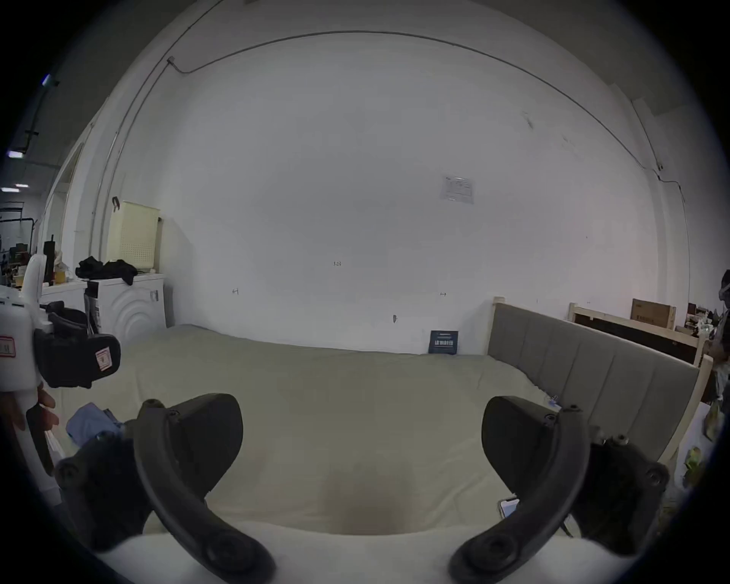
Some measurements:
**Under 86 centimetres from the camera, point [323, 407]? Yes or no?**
Yes.

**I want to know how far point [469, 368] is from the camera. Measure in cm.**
92 centimetres.

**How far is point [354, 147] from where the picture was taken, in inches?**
43 inches.

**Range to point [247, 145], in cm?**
109 centimetres.

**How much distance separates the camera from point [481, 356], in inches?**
42 inches.

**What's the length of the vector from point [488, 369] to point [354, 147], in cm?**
141 centimetres.

